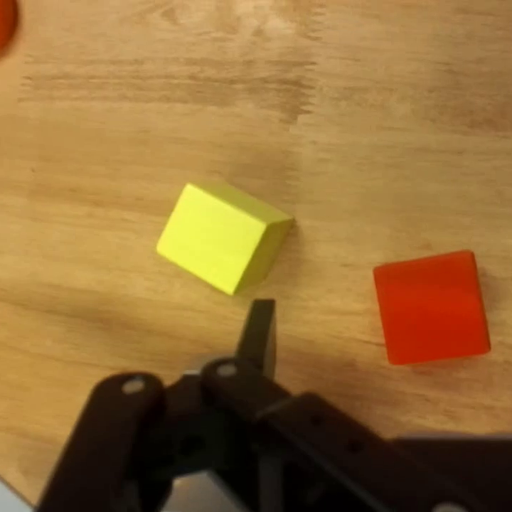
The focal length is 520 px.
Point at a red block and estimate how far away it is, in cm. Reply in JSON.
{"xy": [429, 292], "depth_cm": 16.5}
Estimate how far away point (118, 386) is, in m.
0.105
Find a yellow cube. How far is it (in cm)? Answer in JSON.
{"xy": [224, 233], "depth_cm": 18.2}
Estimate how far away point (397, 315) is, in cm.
16.7
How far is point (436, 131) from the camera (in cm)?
19.4
